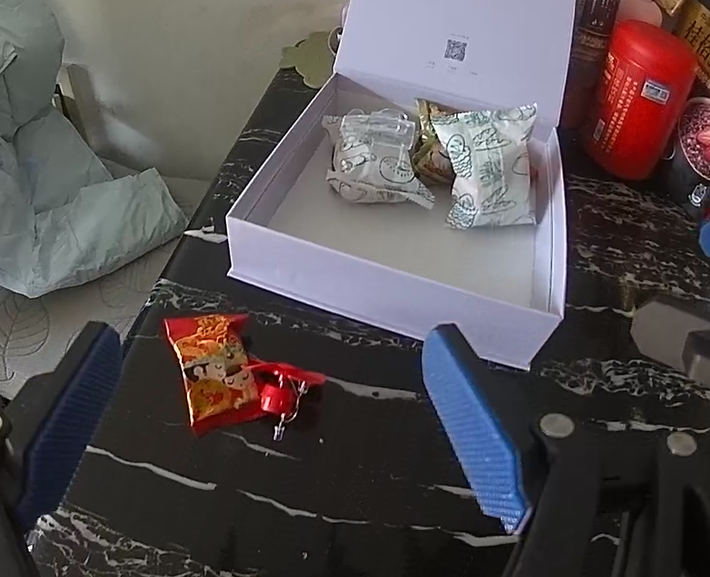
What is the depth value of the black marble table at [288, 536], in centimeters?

Around 23.6 centimeters.

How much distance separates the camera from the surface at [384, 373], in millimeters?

Depth: 304 millimeters.

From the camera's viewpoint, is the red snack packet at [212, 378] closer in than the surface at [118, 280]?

Yes.

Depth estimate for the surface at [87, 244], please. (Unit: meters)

0.608 meters or so.

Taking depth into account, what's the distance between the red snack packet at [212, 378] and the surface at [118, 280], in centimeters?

Looks like 47.3 centimeters.

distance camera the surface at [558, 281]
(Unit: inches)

11.6 inches or so.

